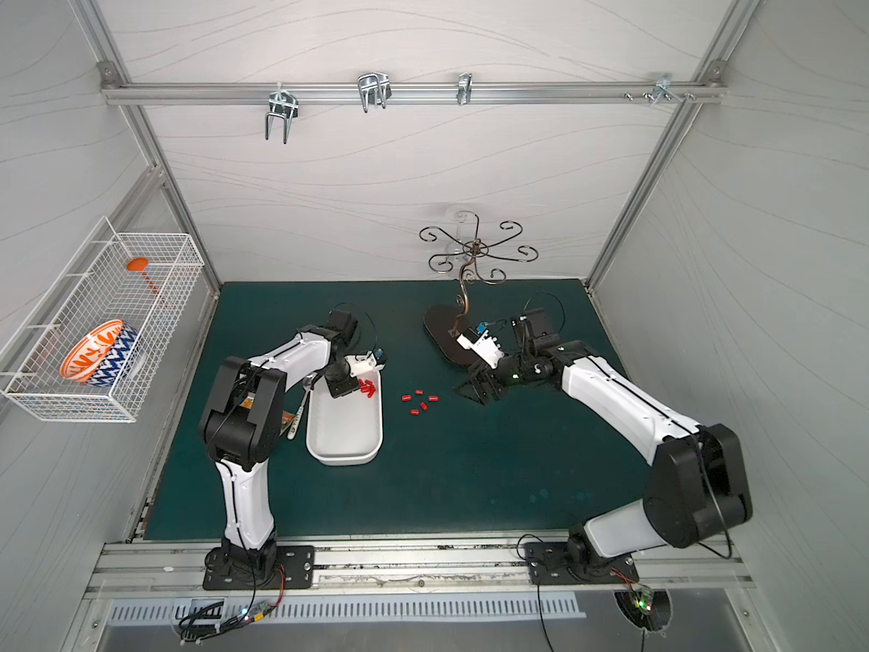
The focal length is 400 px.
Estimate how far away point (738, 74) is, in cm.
76.8
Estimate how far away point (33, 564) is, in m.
0.63
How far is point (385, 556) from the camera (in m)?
0.77
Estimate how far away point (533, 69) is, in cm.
81.6
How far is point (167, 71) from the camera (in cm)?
81.3
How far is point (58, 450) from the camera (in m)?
0.68
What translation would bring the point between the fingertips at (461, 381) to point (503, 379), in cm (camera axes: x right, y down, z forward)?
6.2, -1.8, -9.6
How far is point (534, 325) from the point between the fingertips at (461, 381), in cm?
22.2
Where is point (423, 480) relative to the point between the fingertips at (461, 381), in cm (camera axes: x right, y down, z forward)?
-8.0, 21.9, 1.8
